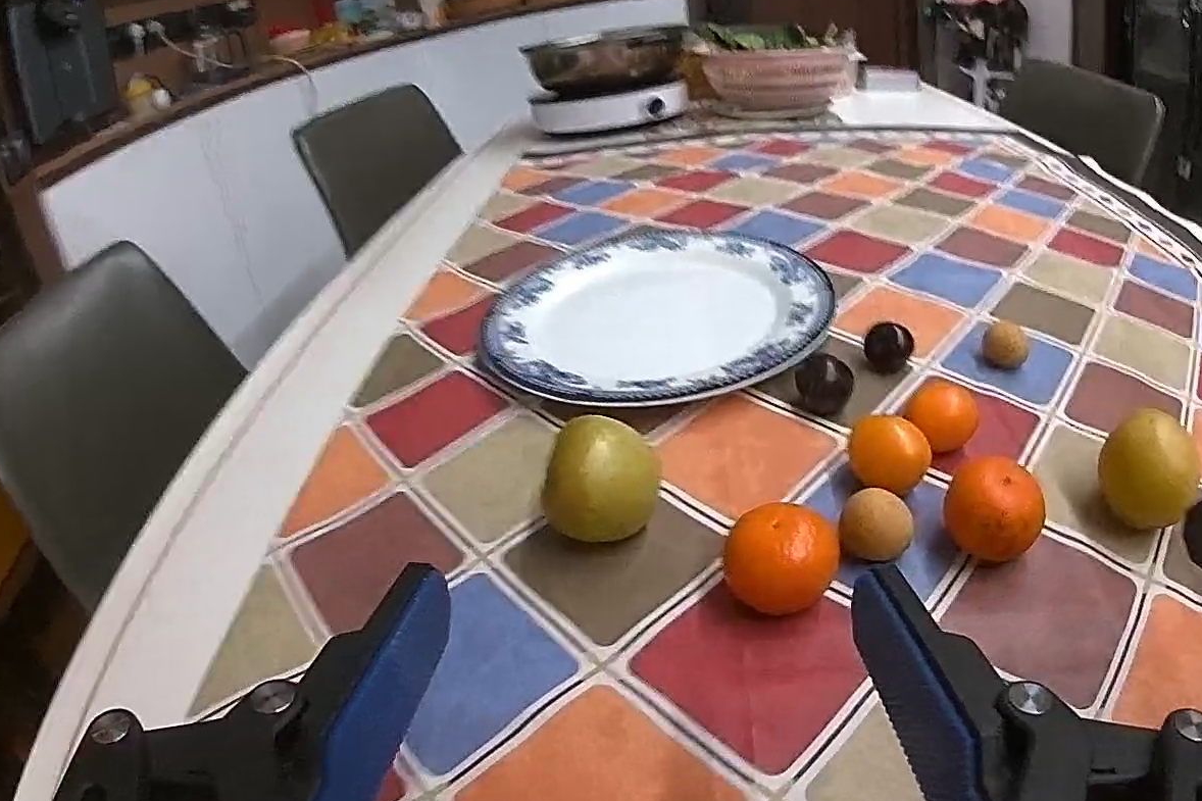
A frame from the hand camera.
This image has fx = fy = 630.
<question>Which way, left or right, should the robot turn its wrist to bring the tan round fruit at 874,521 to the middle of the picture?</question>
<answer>Right</answer>
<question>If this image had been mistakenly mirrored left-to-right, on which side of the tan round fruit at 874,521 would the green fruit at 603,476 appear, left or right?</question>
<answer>Right</answer>
